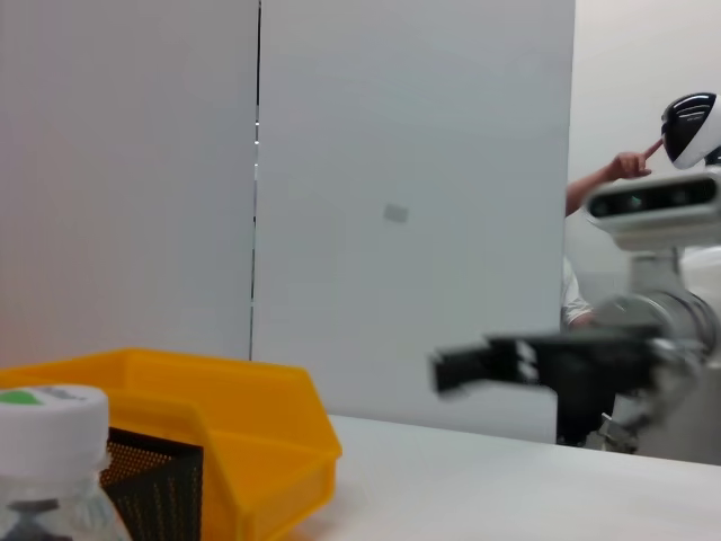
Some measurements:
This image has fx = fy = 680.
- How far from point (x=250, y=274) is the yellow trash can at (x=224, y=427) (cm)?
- Roughly 38 cm in a straight line.
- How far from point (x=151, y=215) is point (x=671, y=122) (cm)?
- Roughly 163 cm in a straight line.
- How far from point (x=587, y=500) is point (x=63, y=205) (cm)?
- Roughly 53 cm in a straight line.
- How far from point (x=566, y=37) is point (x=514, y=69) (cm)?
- Roughly 6 cm in a straight line.
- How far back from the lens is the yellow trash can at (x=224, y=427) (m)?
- 0.56 m, roughly.
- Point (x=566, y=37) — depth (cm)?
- Estimated at 78 cm.
